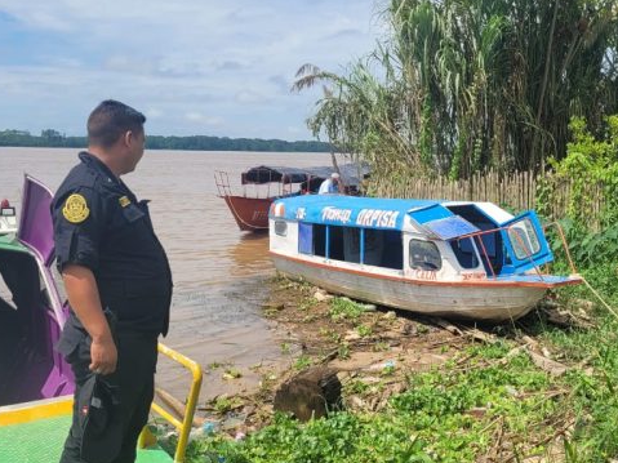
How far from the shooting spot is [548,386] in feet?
23.6

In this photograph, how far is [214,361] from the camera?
34.9ft

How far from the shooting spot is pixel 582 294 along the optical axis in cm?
1094

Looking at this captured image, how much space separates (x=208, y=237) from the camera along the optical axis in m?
26.7

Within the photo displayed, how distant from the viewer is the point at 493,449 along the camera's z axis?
219 inches

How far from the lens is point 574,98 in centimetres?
1634

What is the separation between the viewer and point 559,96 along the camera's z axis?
16586mm

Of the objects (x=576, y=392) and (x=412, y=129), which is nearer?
(x=576, y=392)

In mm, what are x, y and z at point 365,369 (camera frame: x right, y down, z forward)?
(726, 1759, 9067)

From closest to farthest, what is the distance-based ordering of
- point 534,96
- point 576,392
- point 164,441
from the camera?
point 164,441, point 576,392, point 534,96

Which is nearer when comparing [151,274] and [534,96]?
[151,274]

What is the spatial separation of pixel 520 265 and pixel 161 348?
25.0ft

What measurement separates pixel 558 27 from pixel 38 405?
15.0 m

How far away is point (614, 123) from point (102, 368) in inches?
544

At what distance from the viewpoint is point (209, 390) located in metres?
9.34

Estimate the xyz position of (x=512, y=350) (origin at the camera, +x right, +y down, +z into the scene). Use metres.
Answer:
(2.60, 1.51, 8.90)

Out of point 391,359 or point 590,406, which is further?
point 391,359

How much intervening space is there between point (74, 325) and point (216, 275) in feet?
50.5

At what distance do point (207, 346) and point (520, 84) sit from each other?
978cm

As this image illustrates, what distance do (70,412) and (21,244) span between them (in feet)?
6.58

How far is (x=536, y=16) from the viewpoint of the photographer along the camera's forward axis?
16453 mm

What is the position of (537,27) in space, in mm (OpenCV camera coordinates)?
(5361, -4795, 16446)

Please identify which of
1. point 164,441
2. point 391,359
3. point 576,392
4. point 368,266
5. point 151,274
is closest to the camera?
point 151,274
